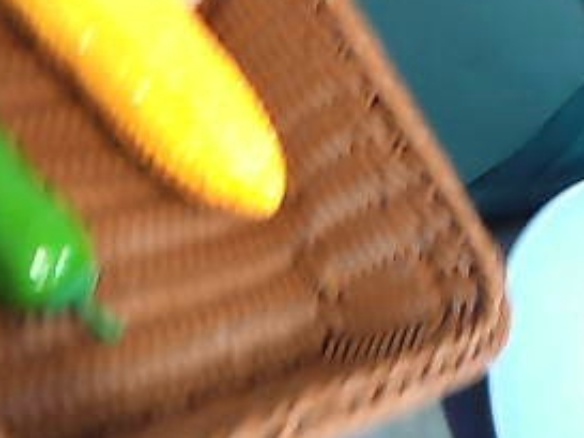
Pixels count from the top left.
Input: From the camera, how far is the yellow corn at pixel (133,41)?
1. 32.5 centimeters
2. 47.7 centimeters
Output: 1
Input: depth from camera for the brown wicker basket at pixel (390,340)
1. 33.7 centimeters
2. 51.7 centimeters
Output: 1
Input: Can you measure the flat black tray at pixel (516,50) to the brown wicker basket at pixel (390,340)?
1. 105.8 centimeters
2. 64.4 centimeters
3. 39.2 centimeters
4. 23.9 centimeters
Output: 4
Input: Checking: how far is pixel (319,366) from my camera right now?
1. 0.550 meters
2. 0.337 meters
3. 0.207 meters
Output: 2
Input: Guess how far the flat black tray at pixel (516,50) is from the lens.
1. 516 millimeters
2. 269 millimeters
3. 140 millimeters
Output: 1
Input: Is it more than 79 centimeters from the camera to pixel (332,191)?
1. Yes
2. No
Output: 2
